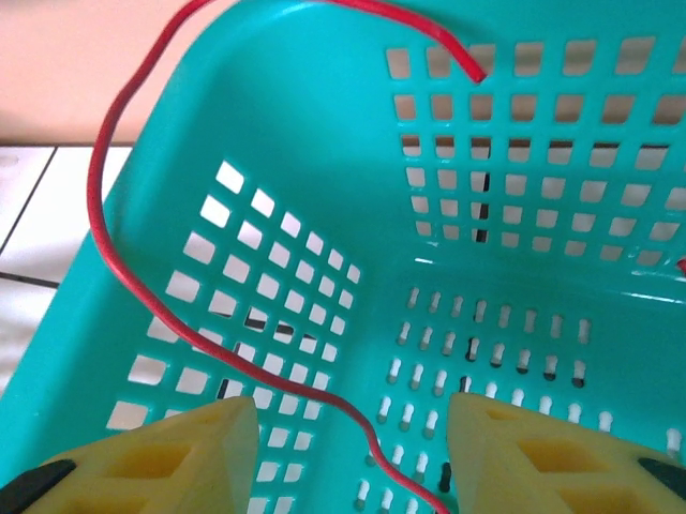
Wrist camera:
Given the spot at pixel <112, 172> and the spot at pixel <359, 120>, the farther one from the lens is the spot at pixel <112, 172>.
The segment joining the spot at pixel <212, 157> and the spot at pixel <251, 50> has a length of 1 inch.
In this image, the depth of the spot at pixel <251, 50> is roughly 4 inches.
